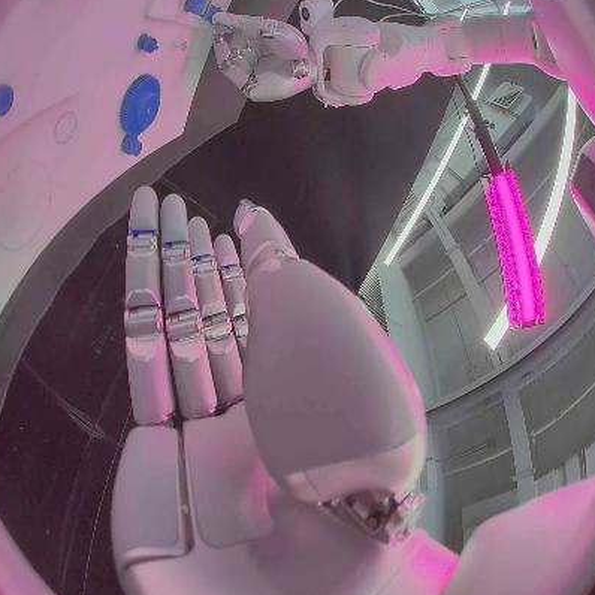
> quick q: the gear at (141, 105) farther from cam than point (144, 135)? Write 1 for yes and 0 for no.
0
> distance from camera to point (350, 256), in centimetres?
Roughly 135 centimetres
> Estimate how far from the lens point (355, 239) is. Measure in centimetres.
Roughly 130 centimetres
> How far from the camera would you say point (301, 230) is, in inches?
Roughly 48 inches
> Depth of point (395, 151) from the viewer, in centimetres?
Roughly 107 centimetres
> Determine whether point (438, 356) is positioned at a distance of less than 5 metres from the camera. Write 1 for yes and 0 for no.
1
